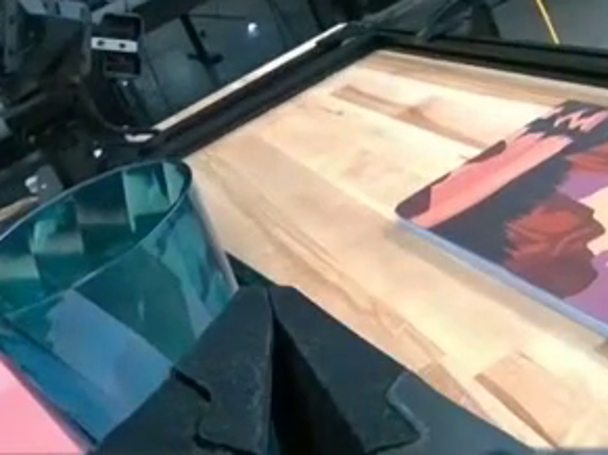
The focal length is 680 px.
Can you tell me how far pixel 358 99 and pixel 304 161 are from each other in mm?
119

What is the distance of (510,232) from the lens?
393mm

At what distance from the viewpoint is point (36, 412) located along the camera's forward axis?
0.41 metres

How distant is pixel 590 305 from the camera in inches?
12.77

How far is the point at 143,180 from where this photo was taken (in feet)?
0.71

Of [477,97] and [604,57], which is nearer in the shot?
[604,57]

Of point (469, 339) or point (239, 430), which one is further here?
point (469, 339)

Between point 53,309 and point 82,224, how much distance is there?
6.5 centimetres

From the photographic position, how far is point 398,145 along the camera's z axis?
0.56 meters

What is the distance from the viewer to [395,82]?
684 millimetres

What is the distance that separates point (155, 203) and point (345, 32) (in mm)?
658

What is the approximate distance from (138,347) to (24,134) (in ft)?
1.94

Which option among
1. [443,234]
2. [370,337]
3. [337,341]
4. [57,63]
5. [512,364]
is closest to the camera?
[337,341]

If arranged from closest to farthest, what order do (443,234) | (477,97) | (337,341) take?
(337,341) < (443,234) < (477,97)

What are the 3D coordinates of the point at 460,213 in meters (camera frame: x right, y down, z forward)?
(0.092, -0.009, 0.427)

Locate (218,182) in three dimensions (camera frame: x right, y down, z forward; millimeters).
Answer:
(-84, -43, 646)

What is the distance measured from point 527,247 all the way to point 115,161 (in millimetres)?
495

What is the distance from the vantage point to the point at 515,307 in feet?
1.16

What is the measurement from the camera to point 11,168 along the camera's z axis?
994 mm

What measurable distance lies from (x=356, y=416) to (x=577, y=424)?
247 millimetres

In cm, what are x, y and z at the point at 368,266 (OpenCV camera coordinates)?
(3.8, 2.4, 43.3)

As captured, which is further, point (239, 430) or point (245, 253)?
point (245, 253)

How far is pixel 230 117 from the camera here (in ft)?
2.52
